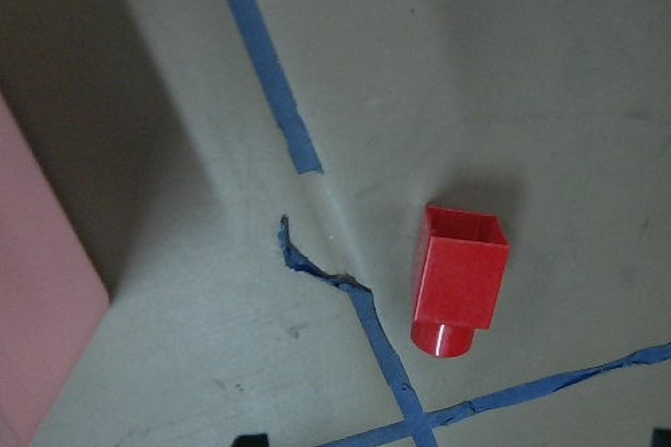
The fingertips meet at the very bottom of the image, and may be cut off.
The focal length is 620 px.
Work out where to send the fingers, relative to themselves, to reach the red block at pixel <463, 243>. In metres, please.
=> 0.007 m right / 0.041 m up / 0.075 m forward.
